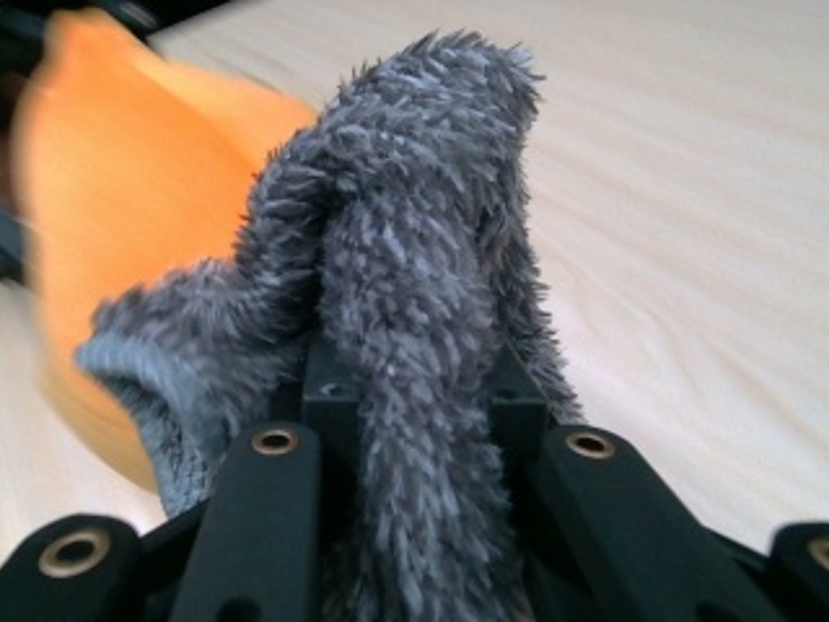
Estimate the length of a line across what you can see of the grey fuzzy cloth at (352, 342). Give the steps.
Real size ≈ 8.0 cm
Endpoints: (91, 373), (549, 319)
Size in the image = sqrt((549 - 91)^2 + (373 - 319)^2) = 461 px
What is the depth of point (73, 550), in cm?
5.7
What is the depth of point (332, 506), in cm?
7.5
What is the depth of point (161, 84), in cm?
13.0
